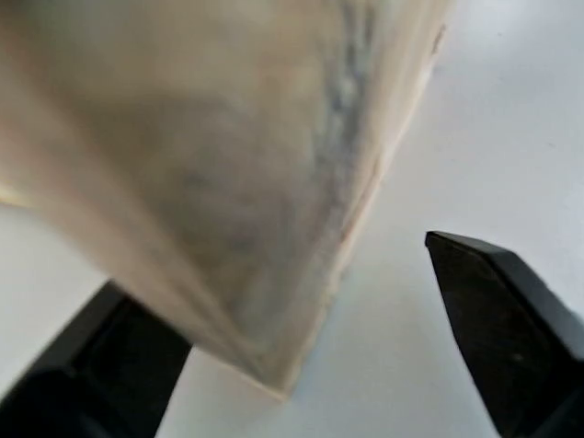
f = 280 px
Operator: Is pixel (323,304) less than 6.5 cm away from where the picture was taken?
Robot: No.
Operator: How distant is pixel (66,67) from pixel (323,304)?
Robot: Approximately 9.9 cm.
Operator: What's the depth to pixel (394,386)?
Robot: Approximately 8.8 cm.
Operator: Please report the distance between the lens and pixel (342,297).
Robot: Approximately 10.5 cm.
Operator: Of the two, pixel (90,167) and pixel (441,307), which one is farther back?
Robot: Pixel (441,307).
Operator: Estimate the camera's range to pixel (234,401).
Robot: Approximately 8.9 cm.
